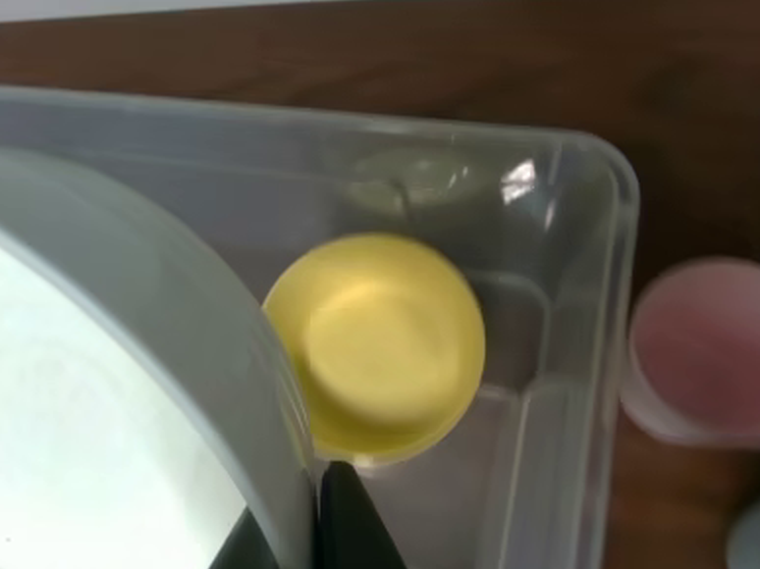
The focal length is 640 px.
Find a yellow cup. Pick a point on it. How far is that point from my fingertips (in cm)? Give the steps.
Where the fingertips would meet: at (303, 515), depth: about 9.5 cm
Yellow cup: at (374, 312), depth: about 33.2 cm
Forward = object depth - fingertip depth = 33.2 - 9.5 = 23.7 cm
Right of the fingertips: about 3.6 cm
Down from the fingertips: about -1.9 cm
Distance = sqrt(forward^2 + right^2 + down^2) = sqrt(23.7^2 + 3.6^2 + (-1.9)^2) = 24.0 cm
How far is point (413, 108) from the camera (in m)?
0.429
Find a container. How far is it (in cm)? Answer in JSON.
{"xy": [203, 155], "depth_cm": 31.4}
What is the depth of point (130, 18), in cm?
52.0
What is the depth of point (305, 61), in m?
0.464
